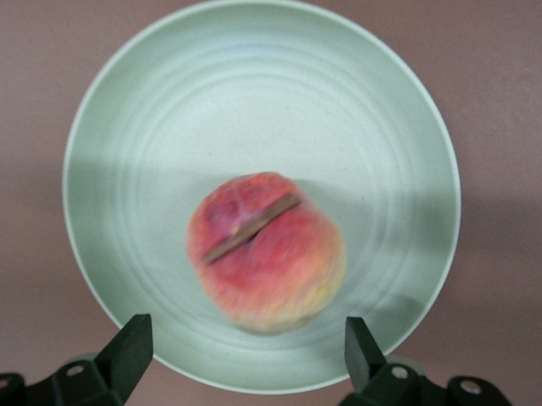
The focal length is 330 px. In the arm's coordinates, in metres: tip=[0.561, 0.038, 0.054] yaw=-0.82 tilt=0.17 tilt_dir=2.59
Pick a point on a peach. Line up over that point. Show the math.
Peach: pixel (277, 279)
Where the gripper would land: (253, 318)
Gap right in the picture ≈ 0.012 m
Gap up in the picture ≈ 0.022 m
Picture right, in the arm's axes = (cos(yaw), sin(yaw)) = (cos(-0.82), sin(-0.82)) = (0.682, -0.731)
Picture up, in the arm's axes = (-sin(yaw), cos(yaw)) = (0.731, 0.682)
Move = gap right * picture right + gap up * picture up = 0.012 * (0.682, -0.731) + 0.022 * (0.731, 0.682) = (0.024, 0.006) m
New position = tip + move = (0.561, 0.038) + (0.024, 0.006) = (0.585, 0.044) m
Length of the move = sqrt(0.024^2 + 0.006^2) = 0.025 m
Lined up already (within 0.02 m)? 0.025 >= 0.02, so no
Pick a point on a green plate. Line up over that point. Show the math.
Green plate: pixel (230, 89)
Where the gripper would land: (253, 318)
Gap right in the picture ≈ -0.020 m
Gap up in the picture ≈ 0.122 m
Picture right, in the arm's axes = (cos(yaw), sin(yaw)) = (cos(-0.82), sin(-0.82)) = (0.682, -0.731)
Picture up, in the arm's axes = (-sin(yaw), cos(yaw)) = (0.731, 0.682)
Move = gap right * picture right + gap up * picture up = -0.020 * (0.682, -0.731) + 0.122 * (0.731, 0.682) = (0.076, 0.098) m
New position = tip + move = (0.561, 0.038) + (0.076, 0.098) = (0.637, 0.136) m
Length of the move = sqrt(0.076^2 + 0.098^2) = 0.124 m
Lined up already (within 0.02 m)? 0.124 >= 0.02, so no
